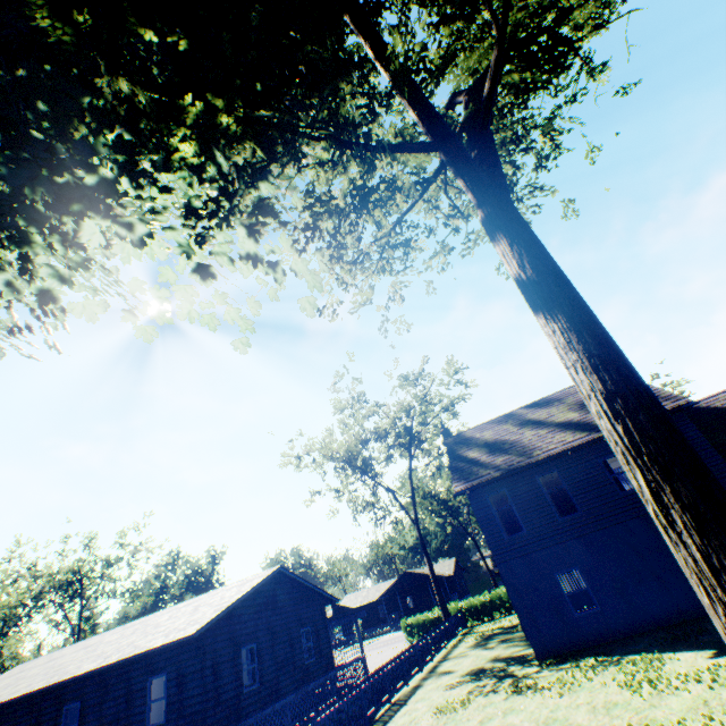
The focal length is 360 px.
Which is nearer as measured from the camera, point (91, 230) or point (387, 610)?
point (91, 230)

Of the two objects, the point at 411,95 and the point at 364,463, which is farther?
the point at 364,463

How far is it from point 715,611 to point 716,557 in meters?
0.36

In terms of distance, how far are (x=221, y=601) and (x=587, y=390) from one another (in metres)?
20.1

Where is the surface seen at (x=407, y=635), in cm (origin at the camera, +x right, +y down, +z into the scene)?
(407, 2480, 3300)

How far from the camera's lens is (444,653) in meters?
22.6

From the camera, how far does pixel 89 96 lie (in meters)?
6.69

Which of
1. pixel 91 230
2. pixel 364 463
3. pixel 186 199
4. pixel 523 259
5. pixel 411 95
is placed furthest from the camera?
pixel 364 463

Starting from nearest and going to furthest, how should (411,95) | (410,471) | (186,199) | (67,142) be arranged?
(411,95) < (67,142) < (186,199) < (410,471)

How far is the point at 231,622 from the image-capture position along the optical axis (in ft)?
54.6

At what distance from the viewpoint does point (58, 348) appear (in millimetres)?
11062

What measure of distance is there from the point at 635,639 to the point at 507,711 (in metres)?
6.31

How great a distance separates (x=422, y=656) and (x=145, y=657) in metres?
14.2

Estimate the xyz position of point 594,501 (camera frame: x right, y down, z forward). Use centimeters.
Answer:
(1019, 610, 1595)

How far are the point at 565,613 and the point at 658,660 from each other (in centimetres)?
464

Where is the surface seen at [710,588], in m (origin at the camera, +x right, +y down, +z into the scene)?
(2.30, 1.49, 2.41)

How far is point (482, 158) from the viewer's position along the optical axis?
17.1ft

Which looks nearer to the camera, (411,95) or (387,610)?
(411,95)

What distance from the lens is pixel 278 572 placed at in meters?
20.9

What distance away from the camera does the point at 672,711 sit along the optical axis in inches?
301

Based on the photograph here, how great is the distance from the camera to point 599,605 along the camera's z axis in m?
14.5

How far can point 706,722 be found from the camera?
6.91m

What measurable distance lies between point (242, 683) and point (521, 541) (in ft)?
44.9
